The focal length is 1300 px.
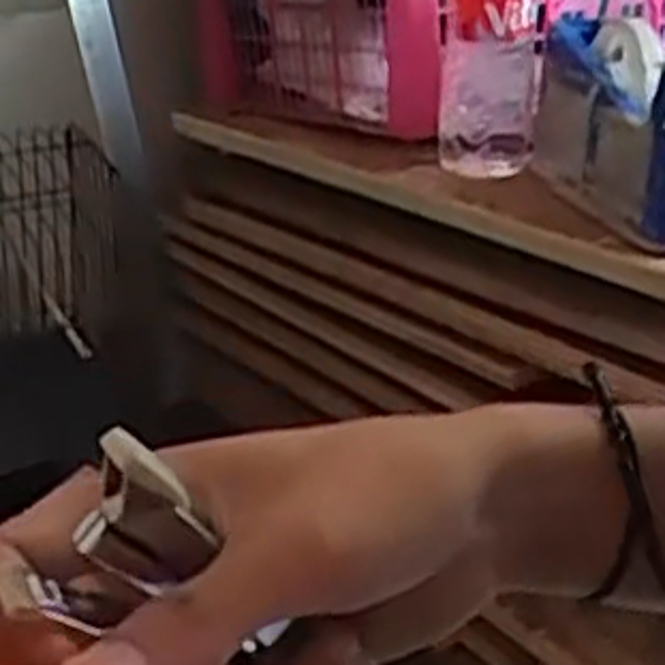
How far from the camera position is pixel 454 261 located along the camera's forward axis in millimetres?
812

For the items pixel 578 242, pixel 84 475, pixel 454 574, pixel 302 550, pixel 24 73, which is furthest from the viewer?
pixel 24 73

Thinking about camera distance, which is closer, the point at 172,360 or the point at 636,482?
the point at 636,482

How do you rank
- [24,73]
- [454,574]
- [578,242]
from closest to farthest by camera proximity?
1. [454,574]
2. [578,242]
3. [24,73]

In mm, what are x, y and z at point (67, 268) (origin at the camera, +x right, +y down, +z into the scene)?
(-174, -43, 875)

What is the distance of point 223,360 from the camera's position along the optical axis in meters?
1.071

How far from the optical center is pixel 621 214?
73.0 cm

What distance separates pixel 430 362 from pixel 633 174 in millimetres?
227

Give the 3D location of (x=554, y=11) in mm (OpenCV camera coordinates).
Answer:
(157, -227, 903)

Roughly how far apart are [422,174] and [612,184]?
14.6 centimetres

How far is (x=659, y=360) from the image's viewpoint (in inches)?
28.82

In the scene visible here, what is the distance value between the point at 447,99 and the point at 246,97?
237 millimetres

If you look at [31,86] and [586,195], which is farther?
[31,86]

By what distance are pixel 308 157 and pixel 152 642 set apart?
2.248ft

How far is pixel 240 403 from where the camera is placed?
1076 mm

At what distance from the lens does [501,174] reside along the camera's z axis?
866 mm

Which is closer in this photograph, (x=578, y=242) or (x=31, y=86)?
(x=578, y=242)

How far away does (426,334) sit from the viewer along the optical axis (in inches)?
34.54

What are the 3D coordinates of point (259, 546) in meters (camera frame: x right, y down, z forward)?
(-0.016, 0.047, 0.287)

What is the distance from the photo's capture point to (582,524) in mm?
348

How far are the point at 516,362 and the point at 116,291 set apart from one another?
297 millimetres

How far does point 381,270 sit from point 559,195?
14.0cm

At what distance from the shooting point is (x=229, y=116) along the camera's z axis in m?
1.052
